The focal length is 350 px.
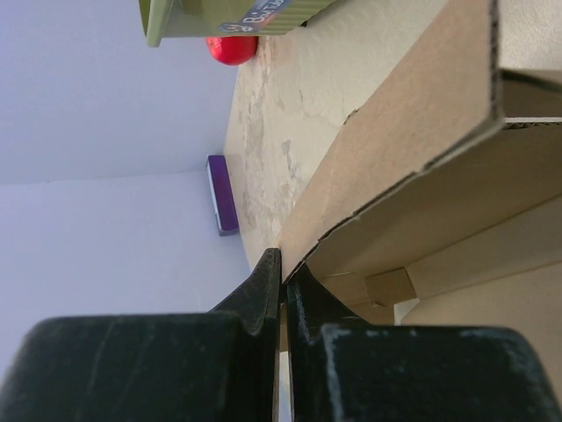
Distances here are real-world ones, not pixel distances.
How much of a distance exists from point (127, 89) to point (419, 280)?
1.919 feet

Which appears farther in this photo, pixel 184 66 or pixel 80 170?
pixel 80 170

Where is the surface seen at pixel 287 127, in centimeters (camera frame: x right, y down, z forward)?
(-0.1, -11.9, 46.6)

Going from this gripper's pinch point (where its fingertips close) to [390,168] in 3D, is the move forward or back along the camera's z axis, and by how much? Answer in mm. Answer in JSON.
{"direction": "back", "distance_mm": 84}

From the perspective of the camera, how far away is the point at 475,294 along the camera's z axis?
0.734 ft

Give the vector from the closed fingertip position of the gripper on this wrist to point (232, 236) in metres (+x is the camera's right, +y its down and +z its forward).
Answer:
(-0.131, 0.031, 0.674)

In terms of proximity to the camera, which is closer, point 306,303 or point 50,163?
point 306,303

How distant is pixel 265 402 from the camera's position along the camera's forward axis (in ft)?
0.21

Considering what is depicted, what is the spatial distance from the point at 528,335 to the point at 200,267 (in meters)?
0.67

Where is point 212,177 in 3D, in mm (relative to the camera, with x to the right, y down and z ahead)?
(-174, -91, 805)

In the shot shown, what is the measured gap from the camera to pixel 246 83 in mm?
603

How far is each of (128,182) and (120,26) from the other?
1.262ft

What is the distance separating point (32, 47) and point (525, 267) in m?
0.66

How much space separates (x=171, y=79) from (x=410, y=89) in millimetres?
641

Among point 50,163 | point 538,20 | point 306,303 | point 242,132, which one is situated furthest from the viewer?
point 50,163

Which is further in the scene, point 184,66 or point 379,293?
point 184,66

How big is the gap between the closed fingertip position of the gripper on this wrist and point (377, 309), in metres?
0.15

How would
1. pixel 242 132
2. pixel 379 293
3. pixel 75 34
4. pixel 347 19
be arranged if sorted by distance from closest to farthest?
pixel 379 293 → pixel 347 19 → pixel 75 34 → pixel 242 132

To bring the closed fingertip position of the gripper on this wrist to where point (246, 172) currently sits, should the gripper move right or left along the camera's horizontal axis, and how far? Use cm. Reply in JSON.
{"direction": "left", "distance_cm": 8.0}

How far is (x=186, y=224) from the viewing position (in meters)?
0.81

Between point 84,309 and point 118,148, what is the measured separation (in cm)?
33.5

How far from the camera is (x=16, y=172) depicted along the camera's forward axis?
0.70 meters

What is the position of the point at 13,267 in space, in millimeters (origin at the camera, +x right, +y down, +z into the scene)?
(-536, 100, 666)

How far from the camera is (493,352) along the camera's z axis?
0.03 metres

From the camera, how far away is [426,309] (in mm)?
268

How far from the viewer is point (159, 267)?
744 mm

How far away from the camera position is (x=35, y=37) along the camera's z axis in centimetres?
49.0
